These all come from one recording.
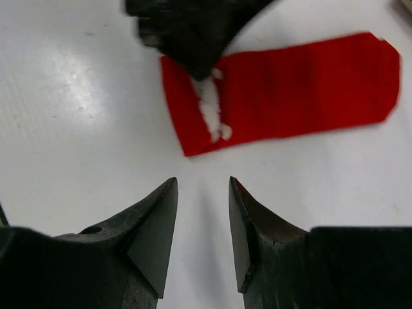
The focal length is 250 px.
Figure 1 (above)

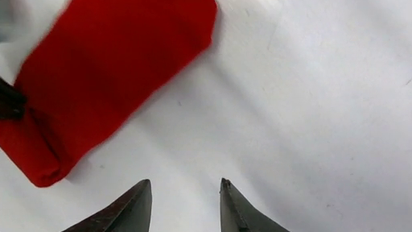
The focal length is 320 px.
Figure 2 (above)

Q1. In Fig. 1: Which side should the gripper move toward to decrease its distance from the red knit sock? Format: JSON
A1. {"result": "right"}

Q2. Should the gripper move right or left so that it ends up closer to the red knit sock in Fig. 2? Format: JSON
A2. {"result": "left"}

